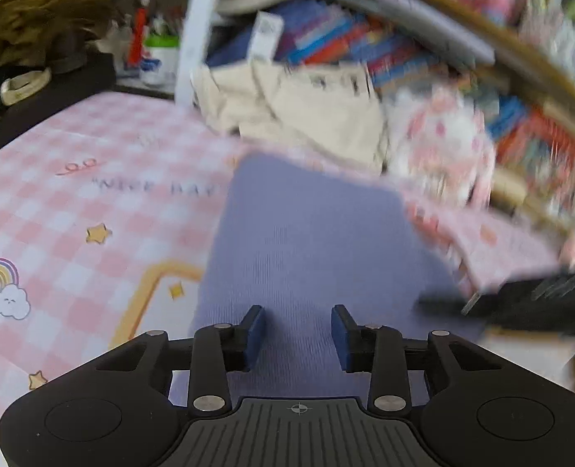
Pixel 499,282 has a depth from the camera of 0.35 metres.
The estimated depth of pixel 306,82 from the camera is 0.47 metres.
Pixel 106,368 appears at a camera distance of 0.07 metres.
